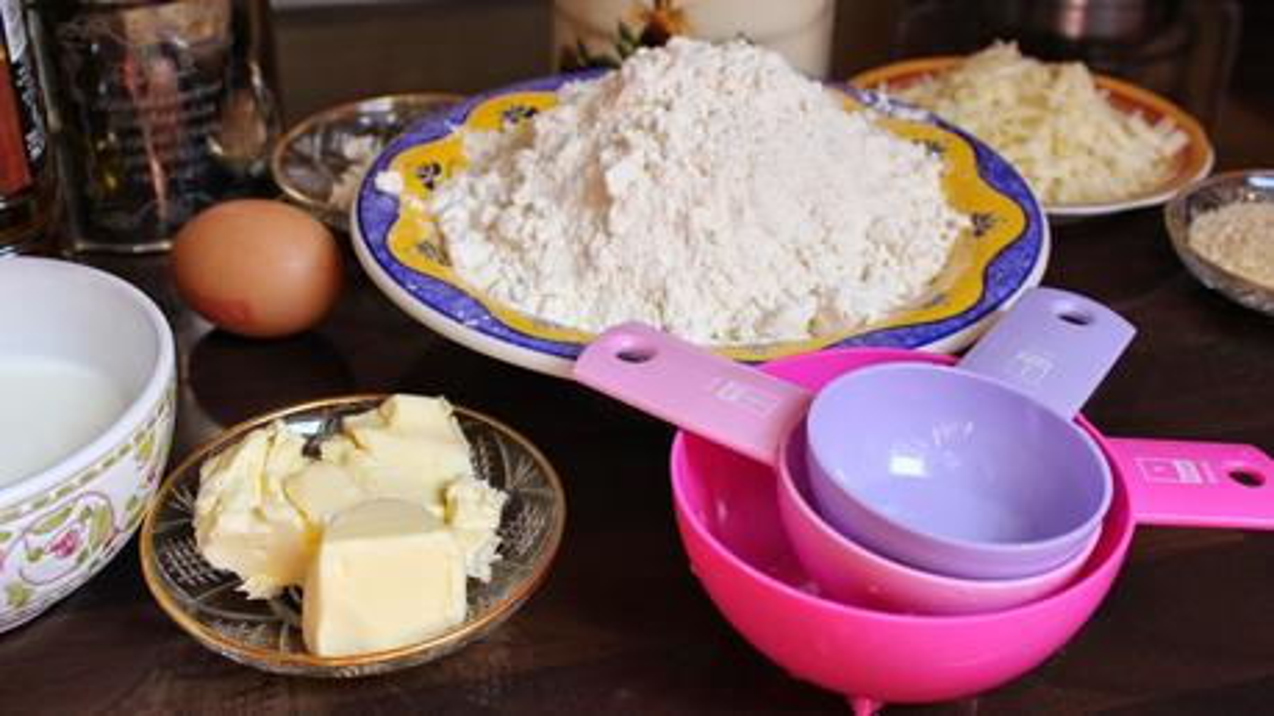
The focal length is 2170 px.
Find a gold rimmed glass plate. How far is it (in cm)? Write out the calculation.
Position in the image: (281, 617)
Opposite edges: (148, 584), (564, 517)
Size in pixels = √((564 - 148)² + (584 - 517)²) = 421 px
Actual size ≈ 12.4 cm
Depth = focal length · actual size / size in pixels = 2170 · 12.4 / 421 = 63.9 cm
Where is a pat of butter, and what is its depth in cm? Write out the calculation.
Position in the image: (348, 473)
Opposite edges: (195, 517), (473, 470)
Size in pixels = √((473 - 195)² + (517 - 470)²) = 282 px
Actual size ≈ 8.4 cm
Depth = focal length · actual size / size in pixels = 2170 · 8.4 / 282 = 64.6 cm
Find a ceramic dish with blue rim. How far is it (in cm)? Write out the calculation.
Position in the image: (556, 345)
Opposite edges: (351, 228), (1045, 245)
Size in pixels = √((1045 - 351)² + (245 - 228)²) = 694 px
Actual size ≈ 23.7 cm
Depth = focal length · actual size / size in pixels = 2170 · 23.7 / 694 = 74.1 cm
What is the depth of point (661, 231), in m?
0.730
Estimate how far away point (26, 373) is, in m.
0.687
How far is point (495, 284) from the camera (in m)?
0.732
